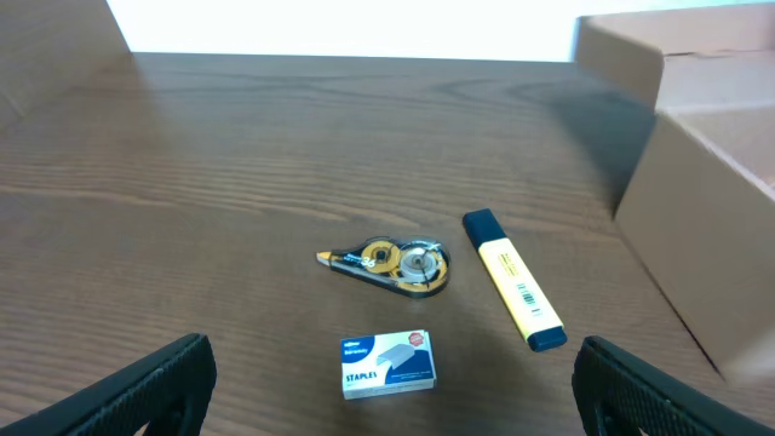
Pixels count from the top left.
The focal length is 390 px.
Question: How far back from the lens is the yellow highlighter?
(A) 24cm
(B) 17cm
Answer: A

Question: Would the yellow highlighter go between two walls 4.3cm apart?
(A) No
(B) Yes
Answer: B

